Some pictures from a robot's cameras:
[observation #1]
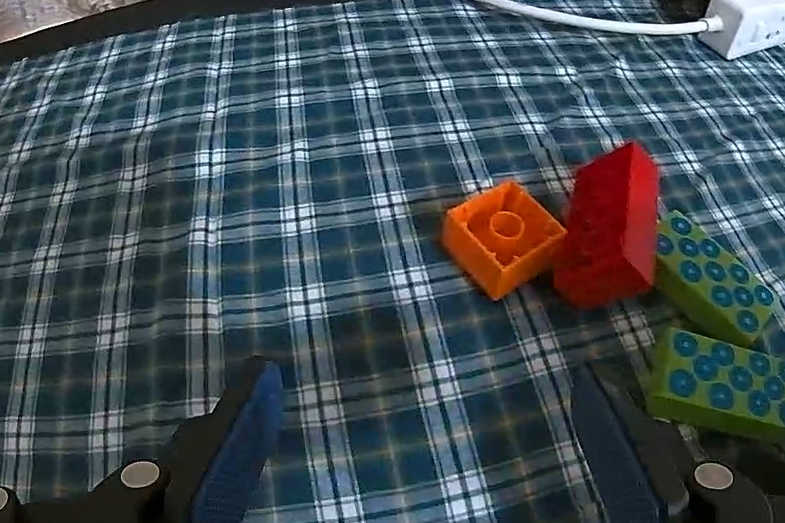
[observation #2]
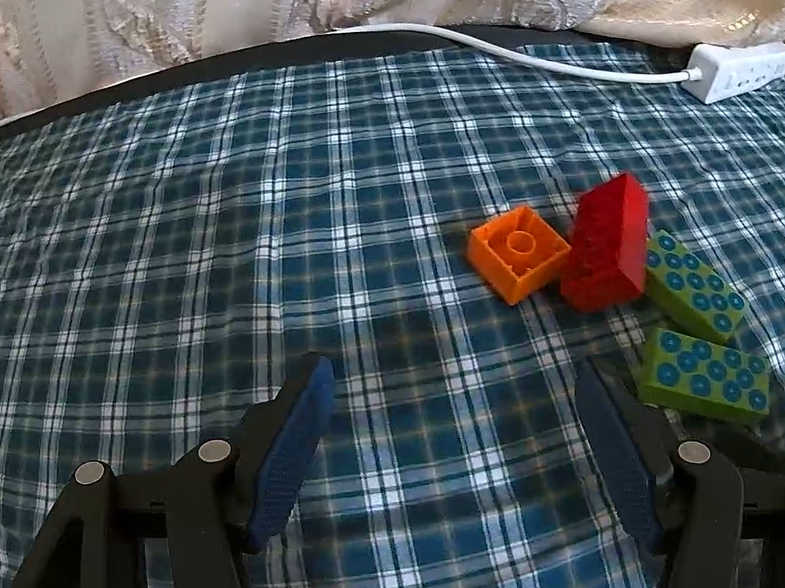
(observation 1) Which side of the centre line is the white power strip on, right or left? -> Right.
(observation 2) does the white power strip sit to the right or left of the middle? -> Right.
